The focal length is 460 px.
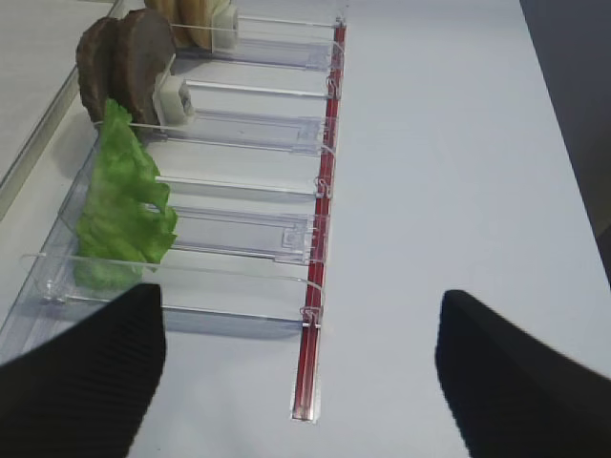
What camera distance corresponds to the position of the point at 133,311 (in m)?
0.098

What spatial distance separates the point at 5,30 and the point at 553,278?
21.27 inches

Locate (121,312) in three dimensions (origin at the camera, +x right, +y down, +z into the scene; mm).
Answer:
(-38, 20, 97)

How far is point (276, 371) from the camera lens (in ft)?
0.920

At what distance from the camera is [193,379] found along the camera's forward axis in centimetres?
27.6

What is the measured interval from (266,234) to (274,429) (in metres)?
0.131

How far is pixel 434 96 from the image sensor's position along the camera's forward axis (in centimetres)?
43.4

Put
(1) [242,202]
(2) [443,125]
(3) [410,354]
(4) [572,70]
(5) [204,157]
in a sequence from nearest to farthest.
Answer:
(3) [410,354]
(1) [242,202]
(5) [204,157]
(2) [443,125]
(4) [572,70]

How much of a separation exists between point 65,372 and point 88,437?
1.4cm

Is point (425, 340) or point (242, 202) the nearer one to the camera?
point (425, 340)

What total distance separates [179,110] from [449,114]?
23.5 centimetres

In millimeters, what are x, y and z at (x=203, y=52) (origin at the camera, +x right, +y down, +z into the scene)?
(-101, -156, 452)

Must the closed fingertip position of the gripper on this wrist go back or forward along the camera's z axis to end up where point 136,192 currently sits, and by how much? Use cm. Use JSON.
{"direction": "forward", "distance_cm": 14.2}

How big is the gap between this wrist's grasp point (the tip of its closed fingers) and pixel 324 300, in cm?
19.0

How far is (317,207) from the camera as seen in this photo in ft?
1.159

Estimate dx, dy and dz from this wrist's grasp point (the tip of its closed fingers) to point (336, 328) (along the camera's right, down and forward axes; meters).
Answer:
(0.019, 0.048, 0.175)

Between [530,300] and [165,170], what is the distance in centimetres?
28.3

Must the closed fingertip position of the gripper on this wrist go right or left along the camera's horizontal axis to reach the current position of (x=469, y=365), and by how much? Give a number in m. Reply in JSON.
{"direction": "right", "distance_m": 0.036}

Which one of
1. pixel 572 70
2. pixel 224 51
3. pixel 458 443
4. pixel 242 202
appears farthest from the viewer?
pixel 572 70

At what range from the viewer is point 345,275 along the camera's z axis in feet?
1.052

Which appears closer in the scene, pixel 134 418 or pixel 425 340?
pixel 134 418

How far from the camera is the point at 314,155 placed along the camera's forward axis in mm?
385

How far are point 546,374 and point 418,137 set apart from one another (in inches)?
13.39

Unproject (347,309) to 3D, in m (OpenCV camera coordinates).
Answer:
(0.026, 0.062, 0.306)

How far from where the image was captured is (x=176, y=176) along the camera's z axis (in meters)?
0.366

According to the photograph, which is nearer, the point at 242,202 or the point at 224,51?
the point at 242,202

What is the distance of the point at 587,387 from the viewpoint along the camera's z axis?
0.246ft
